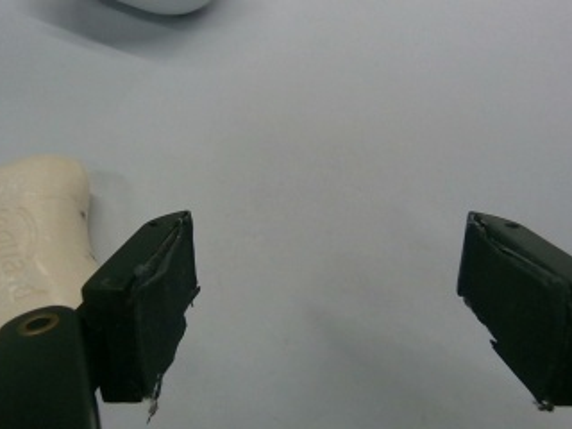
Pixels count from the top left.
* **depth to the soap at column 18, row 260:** 12.9 cm.
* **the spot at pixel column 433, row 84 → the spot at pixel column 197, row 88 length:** 13.4 cm.
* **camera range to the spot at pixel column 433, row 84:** 21.9 cm.
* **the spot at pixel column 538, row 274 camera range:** 7.0 cm.
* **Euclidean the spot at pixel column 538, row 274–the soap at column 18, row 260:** 14.7 cm.
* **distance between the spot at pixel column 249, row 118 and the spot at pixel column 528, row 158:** 14.3 cm.
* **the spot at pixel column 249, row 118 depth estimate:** 20.6 cm.
